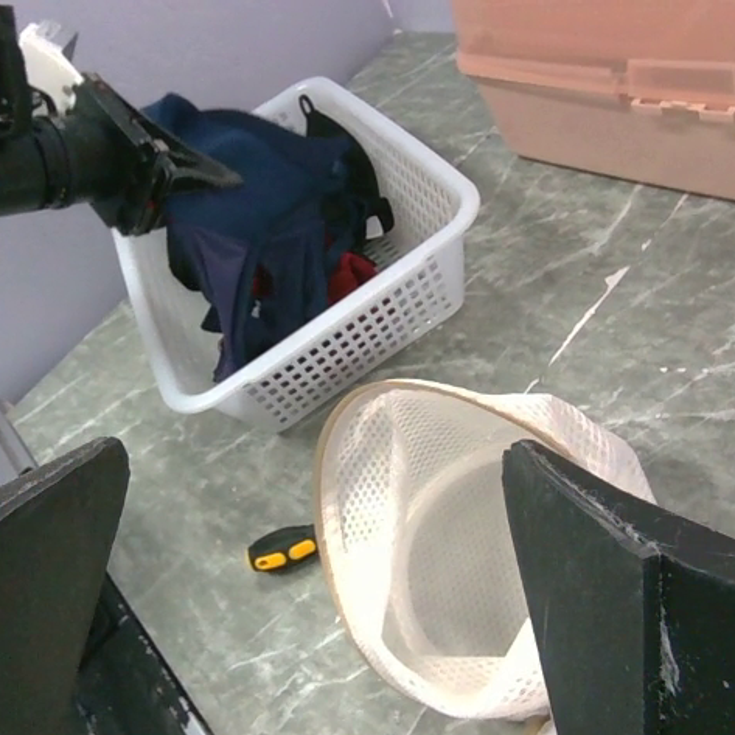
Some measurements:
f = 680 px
How far into the scene is the laundry bag @ x=417, y=438, counting from the camera? In mm, please. Reply in plain English.
Answer: Depth: 385 mm.
How far should you strafe to line up with the screwdriver @ x=285, y=547? In mm, please. Reply in plain English.
Answer: From here, 32 mm left.
The gripper needs to line up with the laundry bag @ x=417, y=438; what side-to-side move does that take? In mm, please. Reply in plain English.
Answer: It's 49 mm right.
